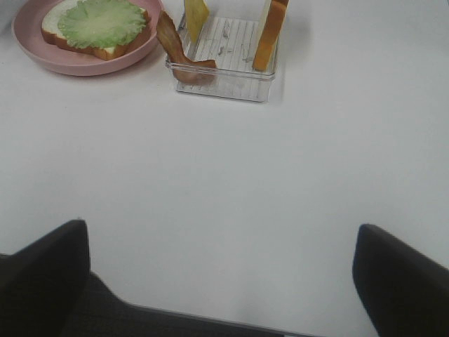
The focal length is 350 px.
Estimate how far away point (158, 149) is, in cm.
40.2
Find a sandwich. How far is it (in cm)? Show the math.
Position in the image: (106, 29)
Edges: (41, 30), (149, 30)
Apparent size = 149 − 41 = 108 px
Physical size ≈ 14.4 cm
Depth = focal length × physical size / apparent size = 350 × 14.4 / 108 = 46.7 cm
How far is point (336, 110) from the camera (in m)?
0.443
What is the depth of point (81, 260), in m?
0.112
